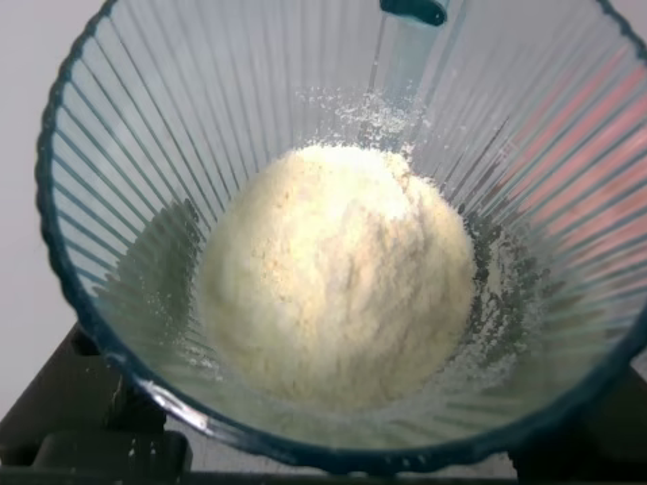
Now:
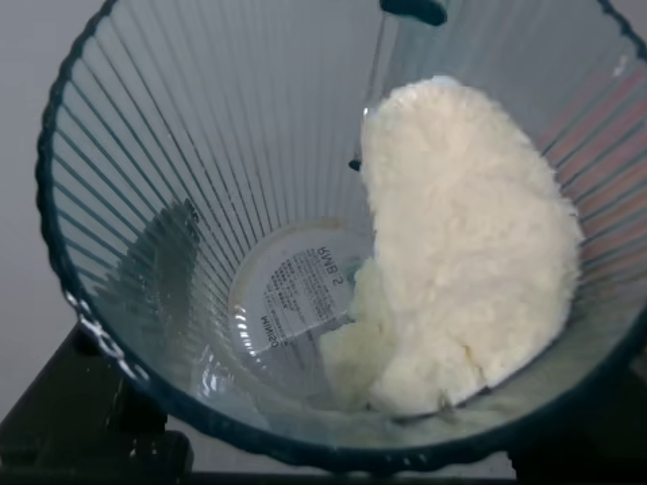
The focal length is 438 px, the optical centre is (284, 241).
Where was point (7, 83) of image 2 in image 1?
out of view
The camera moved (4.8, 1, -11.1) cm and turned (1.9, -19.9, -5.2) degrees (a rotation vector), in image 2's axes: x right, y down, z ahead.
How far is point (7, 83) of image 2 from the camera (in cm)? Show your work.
Same point in image 1: out of view, so can't triangulate
Depth by eye ≈ 32.5 cm
